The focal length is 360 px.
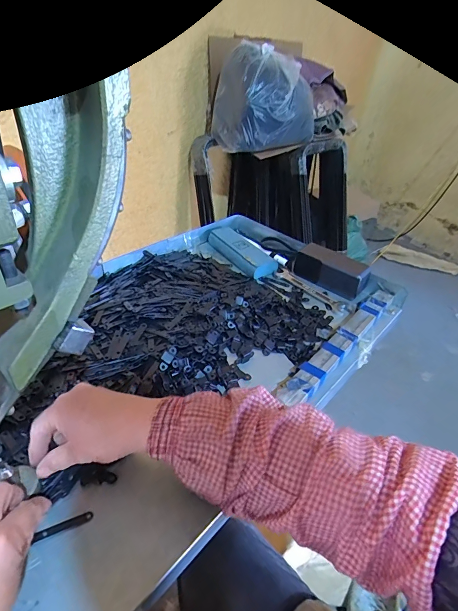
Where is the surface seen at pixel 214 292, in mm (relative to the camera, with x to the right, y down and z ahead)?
(-25, -21, 614)

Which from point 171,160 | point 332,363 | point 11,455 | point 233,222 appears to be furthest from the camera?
point 171,160

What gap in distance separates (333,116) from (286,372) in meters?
1.308

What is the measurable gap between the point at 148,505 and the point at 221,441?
0.126 metres

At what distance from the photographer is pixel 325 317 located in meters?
0.608

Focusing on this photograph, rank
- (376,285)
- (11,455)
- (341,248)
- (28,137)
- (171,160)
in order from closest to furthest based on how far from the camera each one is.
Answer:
1. (28,137)
2. (11,455)
3. (376,285)
4. (171,160)
5. (341,248)

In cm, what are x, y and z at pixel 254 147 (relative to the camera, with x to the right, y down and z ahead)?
(9.4, -58.1, 133.3)

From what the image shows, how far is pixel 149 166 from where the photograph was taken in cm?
142.9

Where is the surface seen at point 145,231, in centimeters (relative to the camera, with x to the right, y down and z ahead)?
(-35.6, -31.4, 153.9)

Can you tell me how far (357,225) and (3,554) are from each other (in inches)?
72.29

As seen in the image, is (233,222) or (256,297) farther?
(233,222)

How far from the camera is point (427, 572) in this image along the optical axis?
0.770 ft

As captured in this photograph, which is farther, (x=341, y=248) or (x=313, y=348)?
(x=341, y=248)

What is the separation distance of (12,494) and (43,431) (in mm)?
60

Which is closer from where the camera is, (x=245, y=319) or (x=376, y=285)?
(x=245, y=319)

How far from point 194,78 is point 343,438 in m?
1.469

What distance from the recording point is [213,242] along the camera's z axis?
748 mm

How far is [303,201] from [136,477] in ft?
4.607

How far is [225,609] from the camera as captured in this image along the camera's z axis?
18.17 inches

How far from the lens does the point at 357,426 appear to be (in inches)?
76.19

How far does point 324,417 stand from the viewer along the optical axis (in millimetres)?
324

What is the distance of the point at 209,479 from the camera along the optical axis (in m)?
0.297

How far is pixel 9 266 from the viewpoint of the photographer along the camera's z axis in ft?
0.698
